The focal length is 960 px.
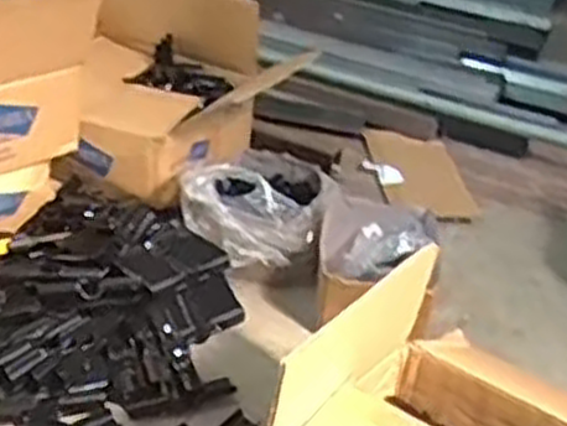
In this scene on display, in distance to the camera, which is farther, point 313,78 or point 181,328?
point 313,78

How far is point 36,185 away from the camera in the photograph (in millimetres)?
1347

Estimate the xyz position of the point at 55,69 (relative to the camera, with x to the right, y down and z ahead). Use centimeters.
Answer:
(-30.0, -18.8, 125.3)

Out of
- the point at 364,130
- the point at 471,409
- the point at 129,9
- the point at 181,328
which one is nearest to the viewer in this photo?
the point at 471,409

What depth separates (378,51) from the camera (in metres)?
1.881

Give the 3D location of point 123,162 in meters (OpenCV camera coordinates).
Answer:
(-0.237, -0.074, 1.412)

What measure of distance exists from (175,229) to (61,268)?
0.627 feet

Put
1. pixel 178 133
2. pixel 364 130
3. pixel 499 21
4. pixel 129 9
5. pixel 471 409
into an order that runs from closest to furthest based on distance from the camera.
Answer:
pixel 471 409 → pixel 178 133 → pixel 129 9 → pixel 364 130 → pixel 499 21

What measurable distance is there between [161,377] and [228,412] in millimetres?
88

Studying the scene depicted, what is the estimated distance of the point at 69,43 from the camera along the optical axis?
4.101 feet

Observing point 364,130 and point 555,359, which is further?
point 364,130

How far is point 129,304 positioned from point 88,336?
9.1 centimetres

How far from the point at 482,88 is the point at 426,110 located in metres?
0.145

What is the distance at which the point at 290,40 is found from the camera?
183.5cm

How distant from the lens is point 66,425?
1.042 m

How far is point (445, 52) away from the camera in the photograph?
1.923 metres

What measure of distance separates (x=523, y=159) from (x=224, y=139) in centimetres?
53.9

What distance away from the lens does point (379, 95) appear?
1.780m

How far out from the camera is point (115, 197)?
143.0 centimetres

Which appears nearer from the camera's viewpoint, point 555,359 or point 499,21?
point 555,359

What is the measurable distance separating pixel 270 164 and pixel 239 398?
17.74 inches

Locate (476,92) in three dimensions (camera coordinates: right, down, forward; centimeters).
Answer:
(34.9, -21.9, 180.7)

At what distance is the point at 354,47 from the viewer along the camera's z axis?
187.2cm
